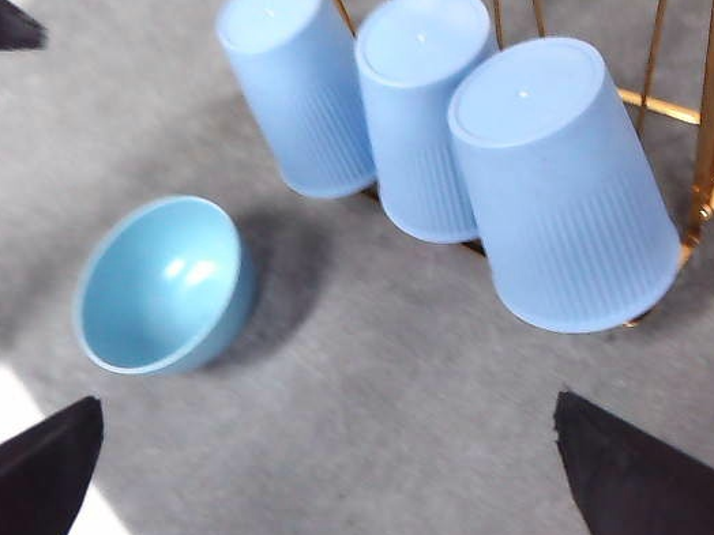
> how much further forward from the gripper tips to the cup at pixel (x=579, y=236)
Approx. 11 cm.
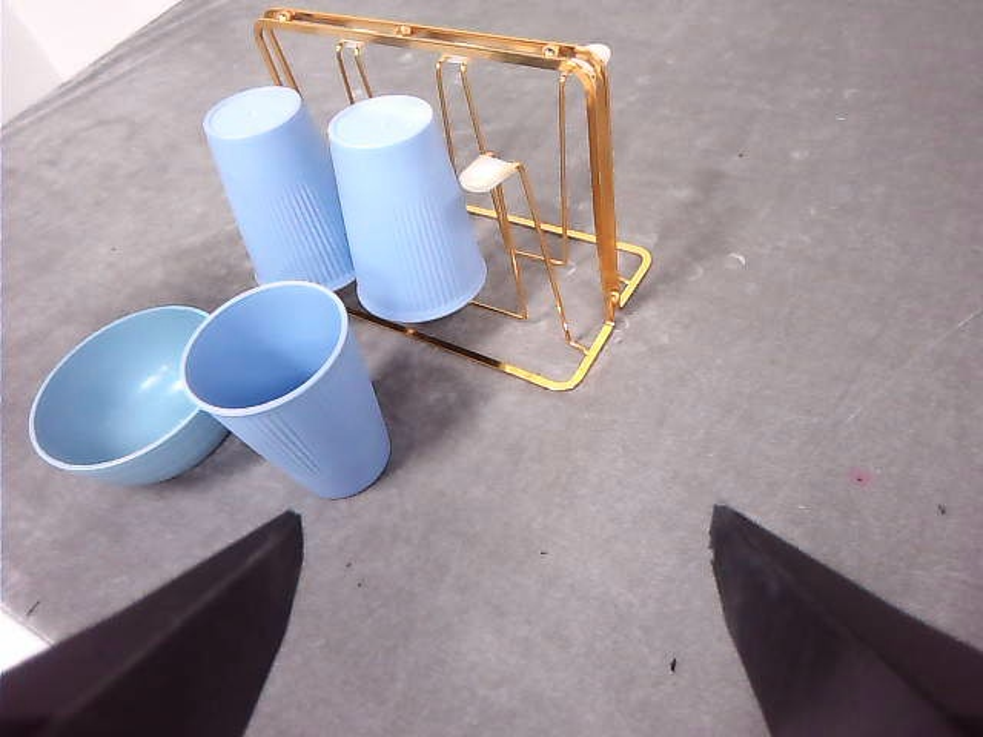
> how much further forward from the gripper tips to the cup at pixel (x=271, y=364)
Approx. 25 cm.
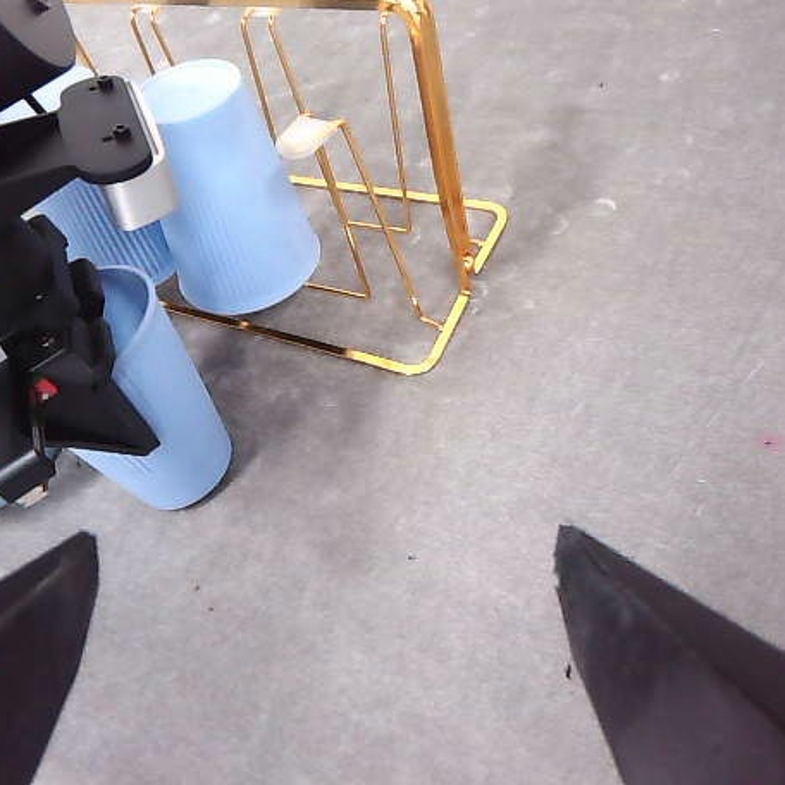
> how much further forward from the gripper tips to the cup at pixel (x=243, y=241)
Approx. 28 cm.
